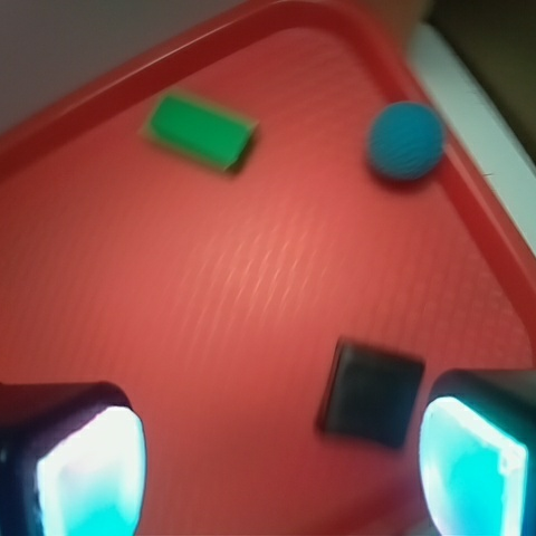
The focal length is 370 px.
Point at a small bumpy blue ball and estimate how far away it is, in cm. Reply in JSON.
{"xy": [405, 140], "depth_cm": 20.0}
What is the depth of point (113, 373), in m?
0.21
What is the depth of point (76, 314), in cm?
21.8
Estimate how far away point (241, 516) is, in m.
0.20
